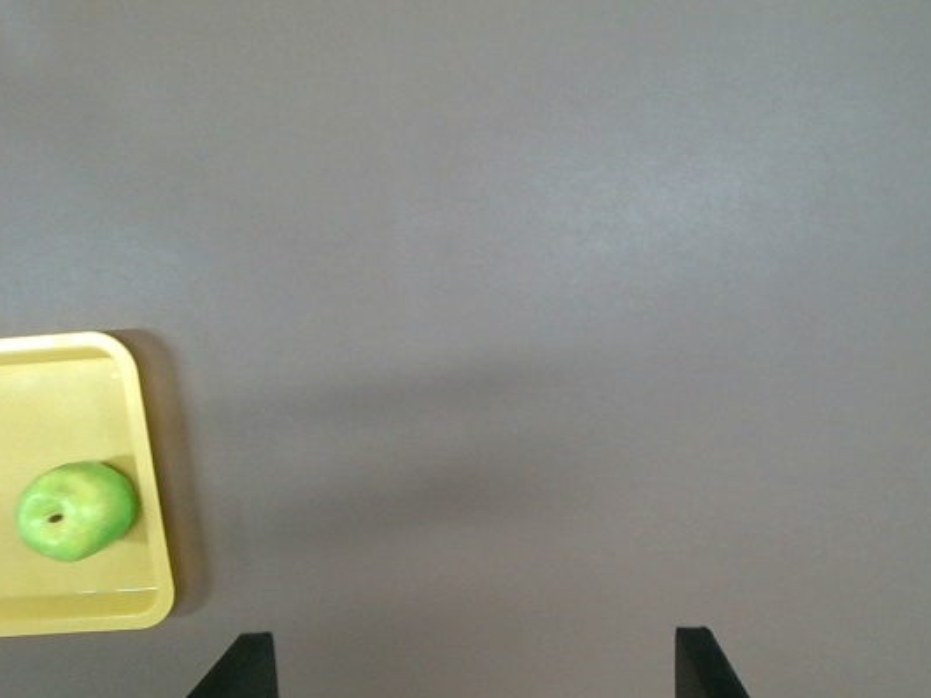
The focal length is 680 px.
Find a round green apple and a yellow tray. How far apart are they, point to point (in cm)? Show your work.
Round green apple: pixel (74, 507), depth ≈ 54.2 cm
Yellow tray: pixel (48, 400), depth ≈ 59.1 cm
Difference across the image ≈ 10.3 cm
Depth difference = 59.1 - 54.2 = 4.9 cm
Straight-line distance = √(difference across the image² + depth difference²) = √(10.3² + 4.9²) = 11.4 cm
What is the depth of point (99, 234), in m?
0.57
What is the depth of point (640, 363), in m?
0.56
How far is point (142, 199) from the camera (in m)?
0.56
